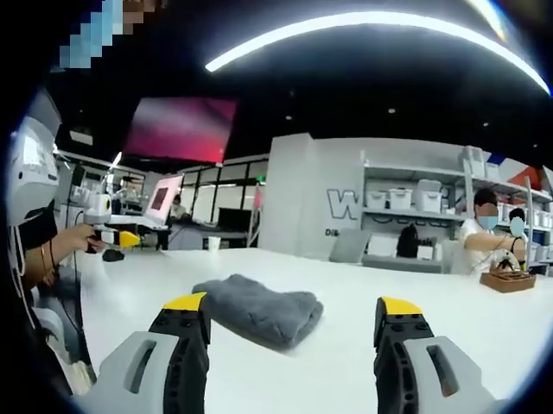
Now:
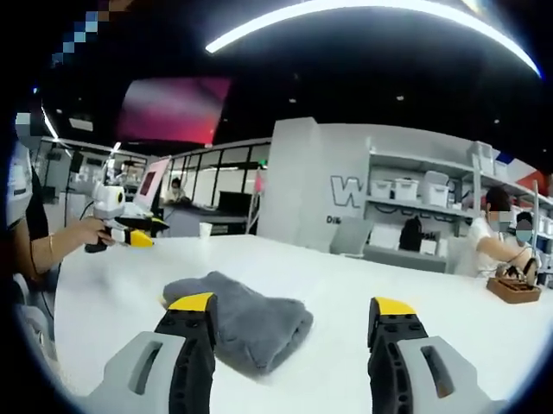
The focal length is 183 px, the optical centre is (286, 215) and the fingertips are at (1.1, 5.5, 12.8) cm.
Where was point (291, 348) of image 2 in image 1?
[308, 329]
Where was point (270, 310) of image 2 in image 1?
[289, 299]
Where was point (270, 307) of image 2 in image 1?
[289, 297]
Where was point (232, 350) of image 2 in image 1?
[263, 329]
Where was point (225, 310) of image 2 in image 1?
[249, 301]
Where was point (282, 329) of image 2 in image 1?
[300, 312]
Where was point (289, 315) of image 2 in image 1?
[305, 302]
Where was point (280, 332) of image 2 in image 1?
[299, 315]
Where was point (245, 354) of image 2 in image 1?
[275, 330]
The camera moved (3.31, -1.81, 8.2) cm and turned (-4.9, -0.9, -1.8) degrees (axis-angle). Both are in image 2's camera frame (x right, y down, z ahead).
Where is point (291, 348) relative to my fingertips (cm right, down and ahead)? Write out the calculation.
Match in image 1: (308, 329)
Lens distortion: too large to triangulate
Depth by eye ≈ 23.4 cm
Right of the camera ≈ 0.9 cm
Down from the camera ≈ 21.2 cm
Offset = (right, down, depth) - fingertips = (0.9, 21.2, 23.4) - (1.1, 5.5, 12.8) = (-0.2, 15.7, 10.6) cm
Between the fingers? no
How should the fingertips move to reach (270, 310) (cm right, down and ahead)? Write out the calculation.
Match in image 1: (289, 299)
Lens distortion: too large to triangulate
Depth by eye ≈ 28.8 cm
Right of the camera ≈ -2.8 cm
Down from the camera ≈ 16.7 cm
Offset = (right, down, depth) - fingertips = (-2.8, 16.7, 28.8) - (1.1, 5.5, 12.8) = (-3.9, 11.2, 16.0) cm
Between the fingers? no
